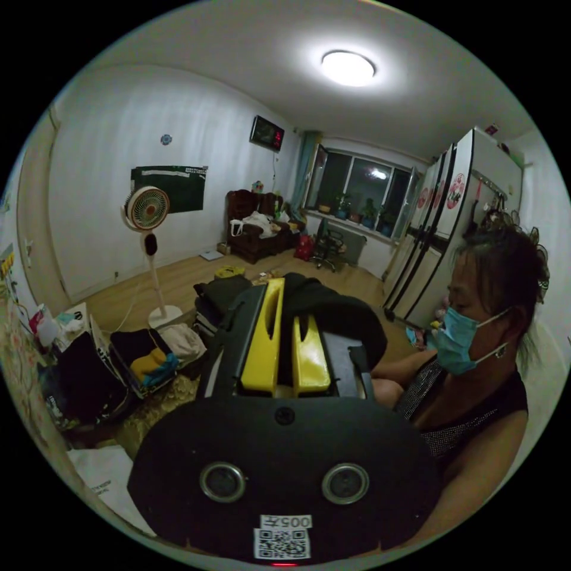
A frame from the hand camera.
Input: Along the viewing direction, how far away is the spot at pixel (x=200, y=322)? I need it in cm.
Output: 117.0 centimeters
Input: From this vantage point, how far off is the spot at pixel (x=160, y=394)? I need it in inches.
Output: 27.3 inches
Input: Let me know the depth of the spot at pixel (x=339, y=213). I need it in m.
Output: 4.662 meters
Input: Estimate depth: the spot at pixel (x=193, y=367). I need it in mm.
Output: 869 millimeters
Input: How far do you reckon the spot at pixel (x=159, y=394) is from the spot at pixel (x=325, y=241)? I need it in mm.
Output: 4170 millimeters
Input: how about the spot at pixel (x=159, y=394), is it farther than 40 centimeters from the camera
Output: yes
